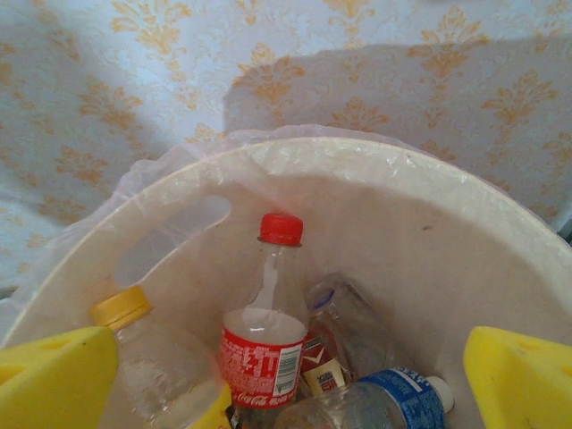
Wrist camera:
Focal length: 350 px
(1) Relative to the bottle @ (175, 389), does the gripper go toward or away from it when sliding slightly right in the camera's view?
Solution: away from
(2) Were the bottle @ (175, 389) moved across to the gripper's other side, would it appear left of the gripper in the image?
Solution: no
